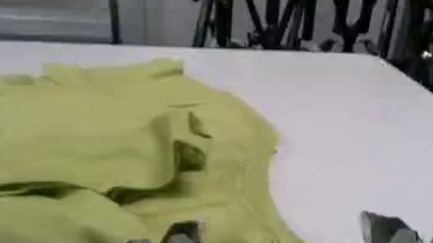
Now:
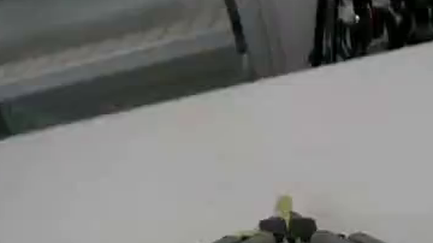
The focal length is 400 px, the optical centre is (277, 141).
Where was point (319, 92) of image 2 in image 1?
[148, 56]
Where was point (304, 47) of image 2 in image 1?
hidden
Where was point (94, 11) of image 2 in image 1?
out of view
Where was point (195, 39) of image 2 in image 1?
[78, 24]
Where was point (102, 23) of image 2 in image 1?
out of view
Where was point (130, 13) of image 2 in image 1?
out of view
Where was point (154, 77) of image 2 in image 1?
hidden
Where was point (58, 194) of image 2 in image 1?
out of view
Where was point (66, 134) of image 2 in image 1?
out of view
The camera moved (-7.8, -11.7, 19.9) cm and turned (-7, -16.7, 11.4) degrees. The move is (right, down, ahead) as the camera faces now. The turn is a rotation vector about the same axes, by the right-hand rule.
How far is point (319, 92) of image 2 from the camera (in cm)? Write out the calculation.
Same point in image 1: (148, 56)
Lens distortion: small
Corrected for the turn = (148, 56) rotated by (7, 16.7, -11.4) degrees = (248, 25)
Disparity in x = 248 - 319 = -71 px
Pixels from centre = 248 - 277 = -29 px
Depth = (focal length × move right - pixels from centre × move ahead) / disparity = (400 × (-7.8) - (-29) × 19.9) / (-71) = (-3120 - (-577.1)) / (-71) = -2542.9 / (-71) = 35.8 cm
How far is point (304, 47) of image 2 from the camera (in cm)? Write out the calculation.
Same point in image 1: hidden, so can't triangulate
Depth by eye ≈ 130.9 cm
